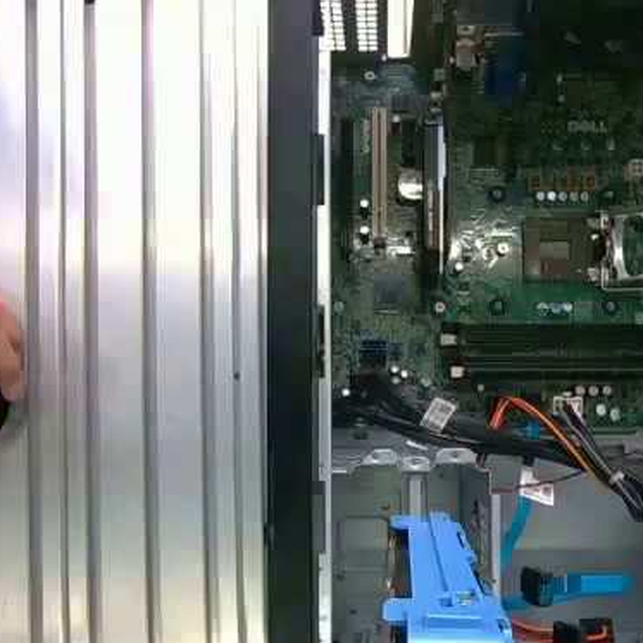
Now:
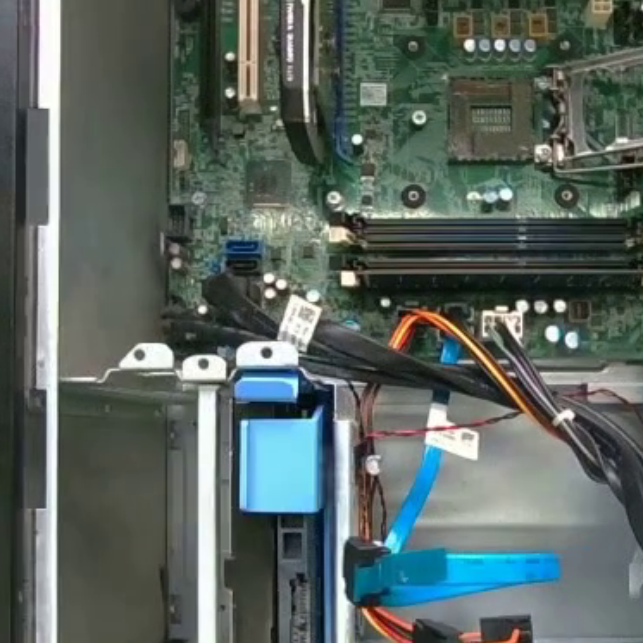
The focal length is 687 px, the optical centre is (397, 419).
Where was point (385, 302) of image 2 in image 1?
[480, 387]
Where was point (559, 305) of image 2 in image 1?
[606, 390]
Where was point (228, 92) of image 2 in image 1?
[362, 229]
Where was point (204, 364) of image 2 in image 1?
[415, 462]
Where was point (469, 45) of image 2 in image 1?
[540, 195]
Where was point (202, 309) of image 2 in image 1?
[345, 392]
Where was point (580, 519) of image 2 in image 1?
[618, 544]
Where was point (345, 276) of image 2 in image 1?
[454, 370]
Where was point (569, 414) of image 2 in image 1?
[621, 475]
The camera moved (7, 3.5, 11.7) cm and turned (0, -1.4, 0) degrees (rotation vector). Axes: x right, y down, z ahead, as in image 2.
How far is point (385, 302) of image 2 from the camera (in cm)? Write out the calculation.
Same point in image 1: (480, 387)
Lens distortion: small
Without the rotation = (480, 387) rotated by (0, 1.4, 0) degrees = (497, 387)
Disparity in x = 497 − 385 = 112 px
Pixels from centre = 497 − 397 = 100 px
Depth = (focal length × move right − pixels from centre × move ahead) ÷ disparity = (687 × 7 − 100 × 11.7) ÷ 112 = (4809 − 1170) ÷ 112 = 3639 ÷ 112 = 32.5 cm
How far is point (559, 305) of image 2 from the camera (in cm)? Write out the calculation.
Same point in image 1: (606, 390)
Lens distortion: small
Without the rotation = (606, 390) rotated by (0, 1.4, 0) degrees = (624, 390)
Disparity in y = 390 − 305 = 85 px
Pixels from centre = 390 − 419 = -29 px
Depth = (focal length × move down − pixels from centre × move ahead) ÷ disparity = (687 × 3.5 − (-29) × 11.7) ÷ 85 = (2404.5 − (-339.3)) ÷ 85 = 2743.8 ÷ 85 = 32.3 cm
